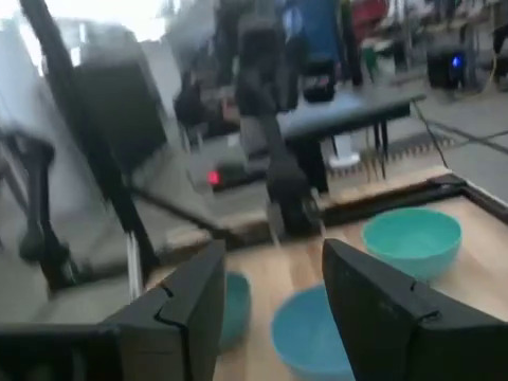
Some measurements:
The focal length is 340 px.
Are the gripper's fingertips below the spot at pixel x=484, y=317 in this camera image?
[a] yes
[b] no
b
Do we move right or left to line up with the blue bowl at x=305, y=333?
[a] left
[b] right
b
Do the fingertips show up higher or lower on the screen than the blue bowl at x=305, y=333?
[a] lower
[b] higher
b
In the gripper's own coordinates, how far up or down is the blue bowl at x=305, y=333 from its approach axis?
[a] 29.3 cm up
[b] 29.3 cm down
b
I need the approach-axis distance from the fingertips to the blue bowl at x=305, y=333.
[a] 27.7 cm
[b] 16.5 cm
a
